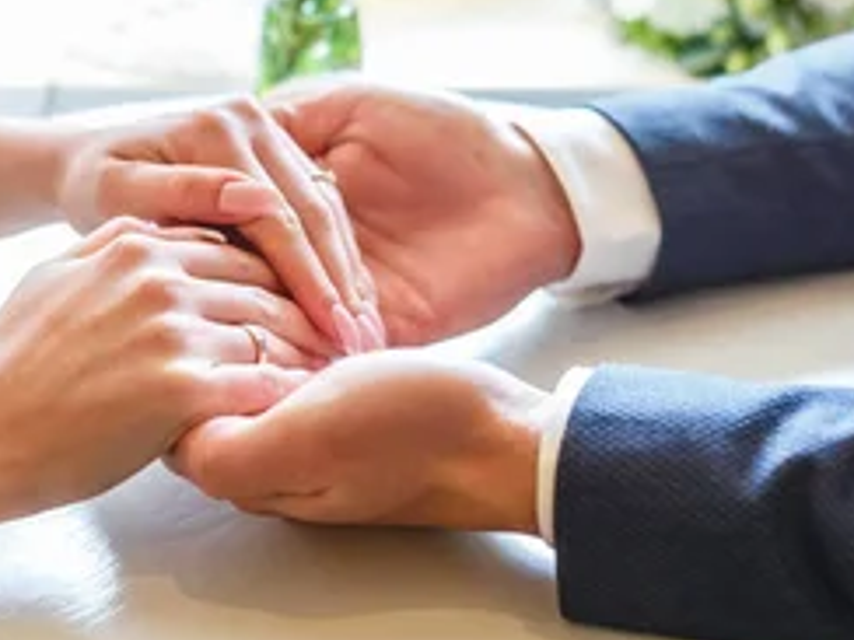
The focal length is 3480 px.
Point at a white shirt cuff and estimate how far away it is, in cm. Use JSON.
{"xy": [596, 197], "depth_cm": 165.2}
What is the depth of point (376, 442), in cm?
144.4
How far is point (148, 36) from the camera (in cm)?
216.1
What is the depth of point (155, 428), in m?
1.46
